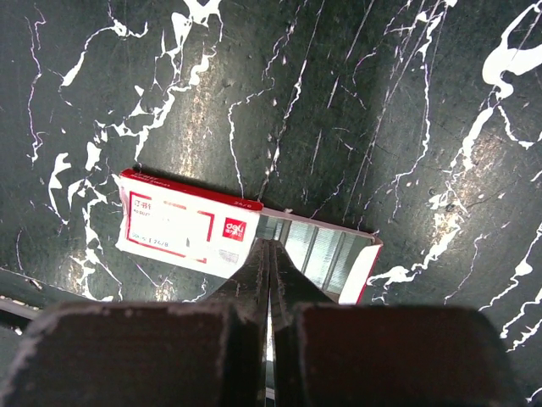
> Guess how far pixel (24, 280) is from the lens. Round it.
9 inches.
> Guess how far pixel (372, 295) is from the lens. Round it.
7 inches.
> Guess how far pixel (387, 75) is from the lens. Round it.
5 inches.
